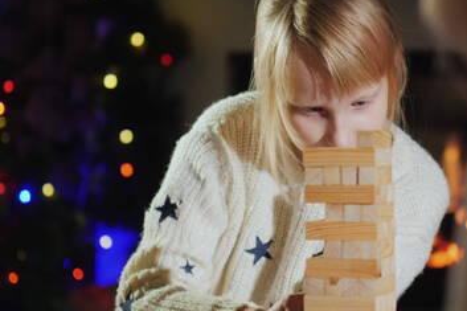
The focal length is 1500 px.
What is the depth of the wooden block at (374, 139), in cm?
147.6
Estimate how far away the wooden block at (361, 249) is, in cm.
148.1
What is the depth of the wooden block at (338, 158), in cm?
147.5
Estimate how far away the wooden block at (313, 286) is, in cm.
148.8
